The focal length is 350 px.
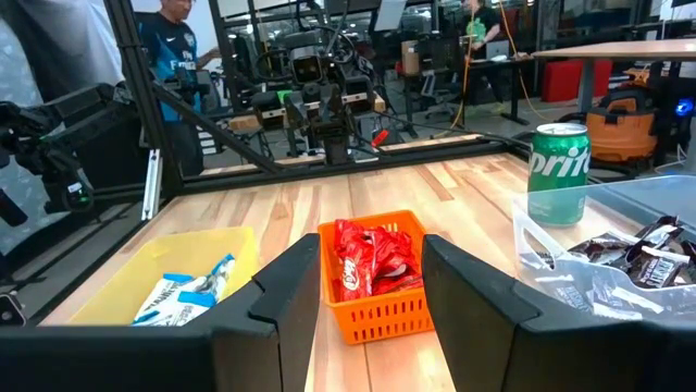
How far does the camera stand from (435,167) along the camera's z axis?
0.723m

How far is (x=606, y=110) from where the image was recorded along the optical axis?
262.7cm

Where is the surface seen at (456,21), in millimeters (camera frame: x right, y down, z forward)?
(1232, -1946, 3943)

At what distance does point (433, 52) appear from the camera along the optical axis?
156.77 inches

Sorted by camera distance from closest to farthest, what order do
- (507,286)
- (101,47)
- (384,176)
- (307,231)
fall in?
(507,286), (307,231), (384,176), (101,47)

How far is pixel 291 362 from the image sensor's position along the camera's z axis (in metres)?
0.072

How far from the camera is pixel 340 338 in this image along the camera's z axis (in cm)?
32.4

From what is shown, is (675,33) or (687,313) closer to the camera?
(687,313)

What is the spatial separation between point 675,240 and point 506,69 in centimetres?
442.8

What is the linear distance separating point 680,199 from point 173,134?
0.833m

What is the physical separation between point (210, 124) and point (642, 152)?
10.102 feet

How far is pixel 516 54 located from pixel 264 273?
182.48 inches

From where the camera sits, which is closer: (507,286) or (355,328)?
(507,286)

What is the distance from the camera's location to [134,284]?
0.369m

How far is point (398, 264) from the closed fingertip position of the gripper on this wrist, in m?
0.247

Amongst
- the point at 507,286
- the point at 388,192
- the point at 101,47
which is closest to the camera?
the point at 507,286

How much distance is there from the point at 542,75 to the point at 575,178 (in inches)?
183.91

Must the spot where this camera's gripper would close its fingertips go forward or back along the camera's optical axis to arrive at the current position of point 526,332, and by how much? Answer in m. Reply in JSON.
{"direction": "back", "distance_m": 0.053}

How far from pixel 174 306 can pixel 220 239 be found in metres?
0.097

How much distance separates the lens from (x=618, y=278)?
0.876 ft

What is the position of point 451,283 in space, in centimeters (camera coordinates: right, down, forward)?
(2.5, 2.1, 8.4)

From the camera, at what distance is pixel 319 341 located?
0.323m

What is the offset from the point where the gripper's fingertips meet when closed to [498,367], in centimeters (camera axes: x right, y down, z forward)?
(1.8, 1.4, -4.4)

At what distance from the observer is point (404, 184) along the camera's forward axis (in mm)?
660

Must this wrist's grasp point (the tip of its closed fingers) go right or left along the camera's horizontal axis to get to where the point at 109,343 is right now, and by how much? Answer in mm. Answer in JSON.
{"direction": "left", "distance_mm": 35}

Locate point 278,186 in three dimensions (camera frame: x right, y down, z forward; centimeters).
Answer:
(-14.0, -1.7, 73.7)
